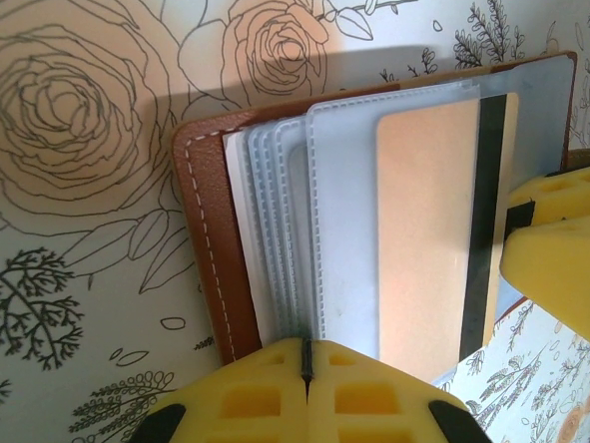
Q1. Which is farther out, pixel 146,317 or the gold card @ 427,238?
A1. the gold card @ 427,238

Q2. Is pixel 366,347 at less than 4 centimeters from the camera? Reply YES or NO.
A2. NO

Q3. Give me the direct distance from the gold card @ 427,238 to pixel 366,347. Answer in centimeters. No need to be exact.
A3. approx. 3 centimeters

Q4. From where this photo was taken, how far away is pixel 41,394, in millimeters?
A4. approx. 72 millimeters

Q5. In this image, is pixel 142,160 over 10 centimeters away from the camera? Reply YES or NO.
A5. NO

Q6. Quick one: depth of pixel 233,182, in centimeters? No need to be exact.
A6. approx. 7 centimeters

